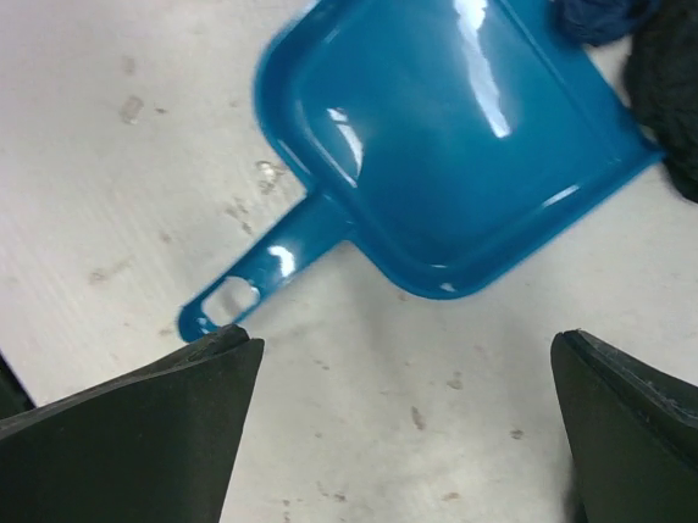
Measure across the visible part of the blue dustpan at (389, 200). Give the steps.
Physical size ≈ 11.9 cm
Endpoints: (272, 42), (460, 296)
Size in pixels = √((460 − 272)² + (296 − 42)²) = 316 px
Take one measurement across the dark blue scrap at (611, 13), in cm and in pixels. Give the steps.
Physical size ≈ 3.5 cm
Endpoints: (557, 13), (653, 13)
Size in pixels = 653 − 557 = 96 px
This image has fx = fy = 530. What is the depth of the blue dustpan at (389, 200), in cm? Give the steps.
Distance = focal length × physical size ÷ size in pixels = 530 × 11.9 ÷ 316 = 20.0 cm
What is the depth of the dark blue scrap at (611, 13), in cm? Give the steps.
Distance = focal length × physical size ÷ size in pixels = 530 × 3.5 ÷ 96 = 19.3 cm
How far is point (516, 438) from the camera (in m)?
0.24
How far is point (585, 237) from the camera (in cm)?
21.6
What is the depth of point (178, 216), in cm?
21.8
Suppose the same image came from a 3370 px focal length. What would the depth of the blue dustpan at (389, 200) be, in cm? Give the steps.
Distance = focal length × physical size ÷ size in pixels = 3370 × 11.9 ÷ 316 = 126.9 cm
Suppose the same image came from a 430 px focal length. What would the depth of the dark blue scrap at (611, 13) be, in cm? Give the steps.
Distance = focal length × physical size ÷ size in pixels = 430 × 3.5 ÷ 96 = 15.7 cm
